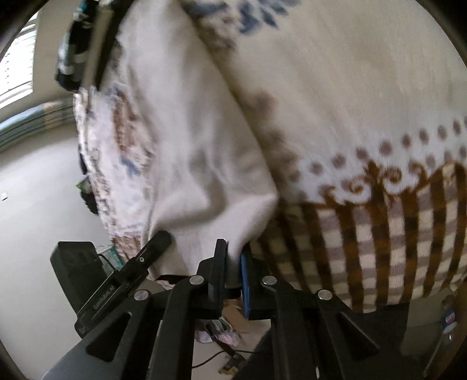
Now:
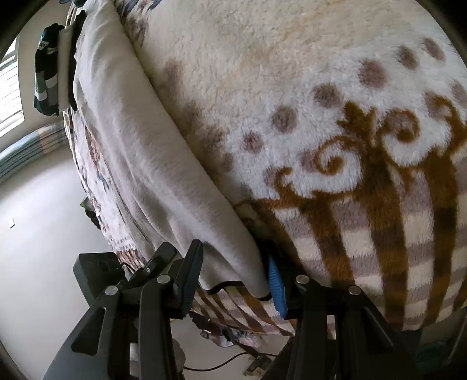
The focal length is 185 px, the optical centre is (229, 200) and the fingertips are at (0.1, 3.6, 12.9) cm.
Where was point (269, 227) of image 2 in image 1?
[306, 223]
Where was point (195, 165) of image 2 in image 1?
[267, 173]
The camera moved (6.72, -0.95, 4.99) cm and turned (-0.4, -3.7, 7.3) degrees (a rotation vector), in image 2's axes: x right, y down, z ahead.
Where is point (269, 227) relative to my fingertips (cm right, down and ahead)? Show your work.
Match in image 1: (306, 223)
Lens distortion: too large to triangulate
Depth ≈ 11.0 cm
Right of the camera = (x - centre x) × depth / focal length = (269 - 229) × 11.0 / 185 = 2.4 cm
Down from the camera = (y - centre y) × depth / focal length = (227 - 200) × 11.0 / 185 = 1.6 cm
From the fingertips = (right, down, depth) - fingertips = (2.4, 1.6, 11.0) - (0.1, 3.6, 12.9) = (2.3, -2.0, -1.9) cm
Would closing now pinch that exact spot? no
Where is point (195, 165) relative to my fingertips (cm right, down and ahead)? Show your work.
Match in image 1: (267, 173)
Lens distortion: small
With the camera's turn undone = (267, 173) rotated by (0.4, 3.7, -7.3) degrees = (276, 166)
Parallax in x = 276 - 195 = 81 px
Pixels from centre = 276 - 229 = 47 px
Depth = (focal length × move right - pixels from centre × move ahead) / parallax = (185 × 6.72 - 47 × 4.99) / 81 = (1243.2 - 234.53) / 81 = 1008.67 / 81 = 12.5 cm
Right of the camera = (x - centre x) × depth / focal length = (195 - 229) × 12.5 / 185 = -2.3 cm
Down from the camera = (y - centre y) × depth / focal length = (165 - 200) × 12.5 / 185 = -2.4 cm
From the fingertips = (right, down, depth) - fingertips = (-2.3, -2.4, 12.5) - (0.1, 3.6, 12.9) = (-2.4, -6.0, -0.4) cm
Would closing now pinch that exact spot? no
